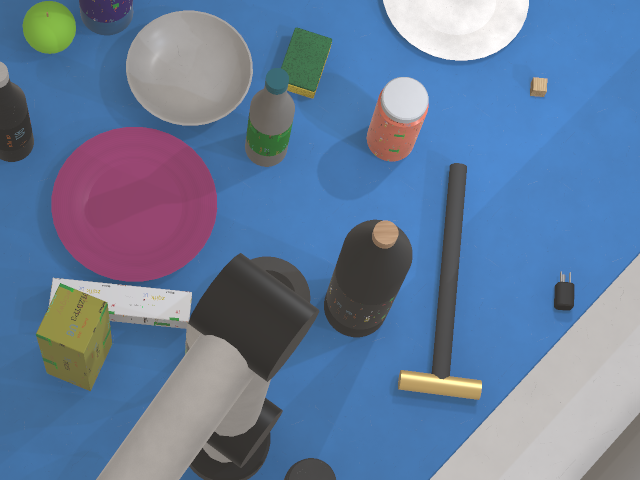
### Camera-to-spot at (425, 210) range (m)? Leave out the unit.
2.21

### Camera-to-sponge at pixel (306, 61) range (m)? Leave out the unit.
2.24

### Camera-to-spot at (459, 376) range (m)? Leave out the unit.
2.14

